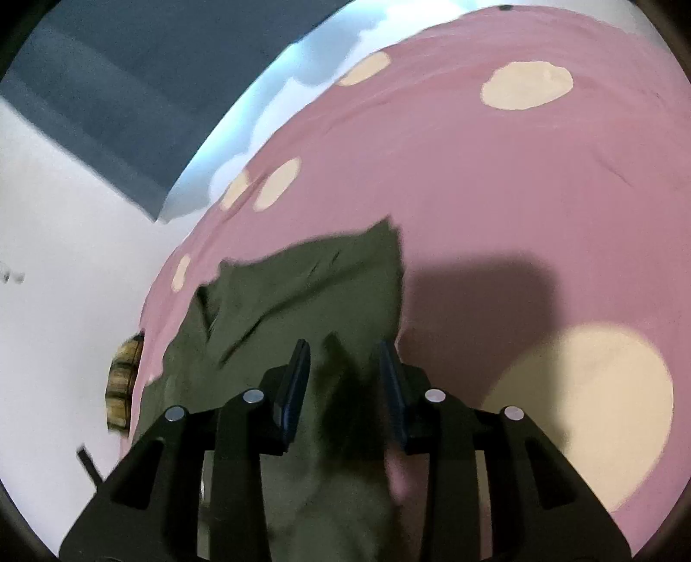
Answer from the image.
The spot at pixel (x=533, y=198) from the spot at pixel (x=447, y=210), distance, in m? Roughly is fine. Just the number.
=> 0.06
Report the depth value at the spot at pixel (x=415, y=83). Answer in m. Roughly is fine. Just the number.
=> 0.28
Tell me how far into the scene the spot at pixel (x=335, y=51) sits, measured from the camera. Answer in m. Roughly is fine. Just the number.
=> 0.52
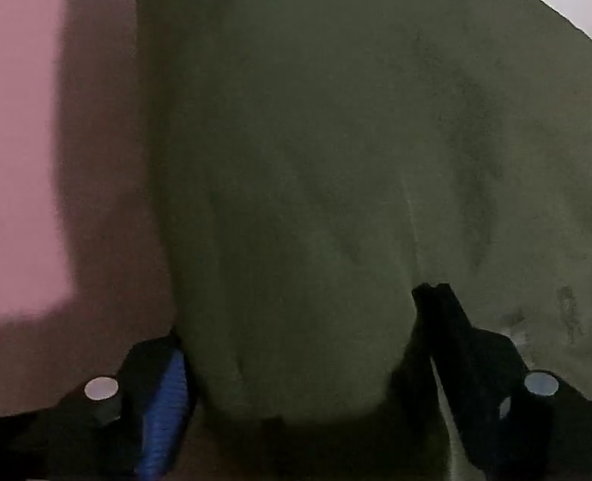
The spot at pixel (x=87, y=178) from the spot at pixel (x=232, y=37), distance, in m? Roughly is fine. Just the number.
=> 0.07
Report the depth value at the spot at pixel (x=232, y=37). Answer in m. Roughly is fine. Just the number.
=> 0.13
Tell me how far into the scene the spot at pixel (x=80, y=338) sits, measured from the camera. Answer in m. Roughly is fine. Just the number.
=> 0.13
